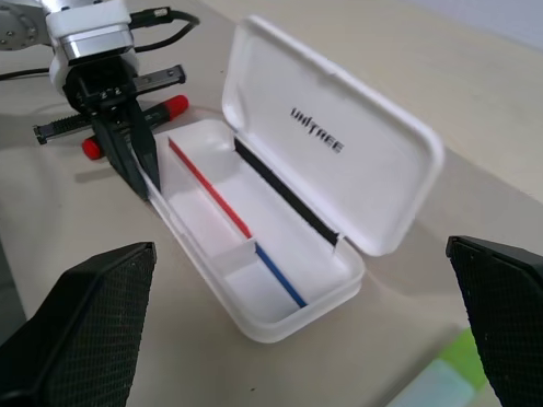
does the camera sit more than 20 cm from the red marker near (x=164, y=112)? Yes
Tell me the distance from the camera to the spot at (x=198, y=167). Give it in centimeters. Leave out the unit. 33.9
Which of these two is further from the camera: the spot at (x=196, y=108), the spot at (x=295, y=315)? spot at (x=196, y=108)
